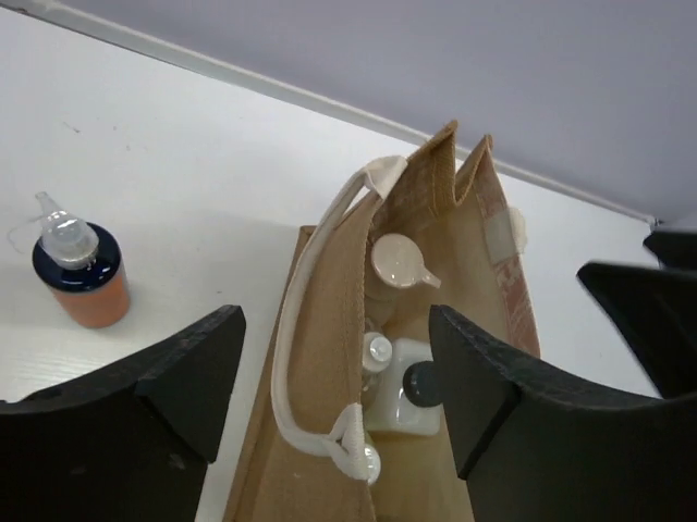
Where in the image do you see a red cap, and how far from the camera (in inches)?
This photo doesn't show any red cap.

How far in the gripper's pointing direction does the black cap seen at <420, 381> lie beyond the fingertips?
2.2 inches

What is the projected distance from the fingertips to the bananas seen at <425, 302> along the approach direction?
I don't see any bananas in this image.

Give a pixel on a white cap, and its distance along the optical axis in inches.
<377, 349>, 12.4 inches

